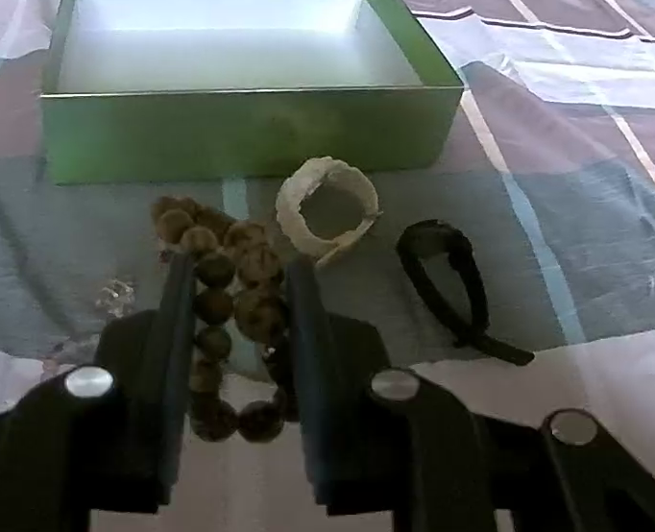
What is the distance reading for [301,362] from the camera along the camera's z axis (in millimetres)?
93

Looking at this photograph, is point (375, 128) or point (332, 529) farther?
point (375, 128)

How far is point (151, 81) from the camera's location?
43.6cm

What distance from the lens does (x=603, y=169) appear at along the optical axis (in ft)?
1.463

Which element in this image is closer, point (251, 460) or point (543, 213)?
point (251, 460)

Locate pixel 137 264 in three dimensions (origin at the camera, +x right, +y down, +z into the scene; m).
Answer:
(-0.109, 0.001, 0.330)

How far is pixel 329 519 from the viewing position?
26.3 cm

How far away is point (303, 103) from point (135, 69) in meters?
0.177

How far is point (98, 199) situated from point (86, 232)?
0.094 feet

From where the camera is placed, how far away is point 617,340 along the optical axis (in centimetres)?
35.6

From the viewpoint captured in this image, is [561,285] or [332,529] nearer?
[332,529]

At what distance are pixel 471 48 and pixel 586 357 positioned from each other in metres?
0.346

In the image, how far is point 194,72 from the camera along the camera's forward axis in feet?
1.485

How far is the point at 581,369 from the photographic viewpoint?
339 millimetres

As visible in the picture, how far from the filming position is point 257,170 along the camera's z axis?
0.385 metres

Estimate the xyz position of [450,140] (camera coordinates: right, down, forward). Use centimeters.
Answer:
(9.9, -9.5, 45.4)

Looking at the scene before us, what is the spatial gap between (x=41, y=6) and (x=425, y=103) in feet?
1.254
